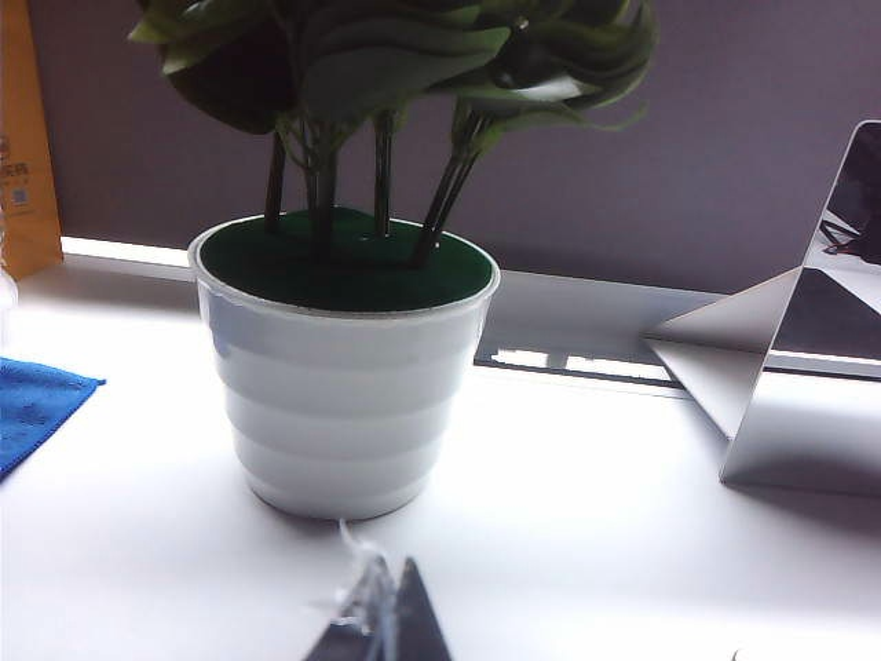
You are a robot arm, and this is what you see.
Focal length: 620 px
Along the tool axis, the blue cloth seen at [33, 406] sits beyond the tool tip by 10 in.
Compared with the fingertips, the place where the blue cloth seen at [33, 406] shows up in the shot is higher.
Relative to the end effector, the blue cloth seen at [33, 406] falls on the left.
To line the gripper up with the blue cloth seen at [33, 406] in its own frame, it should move 10 in left and 6 in down.
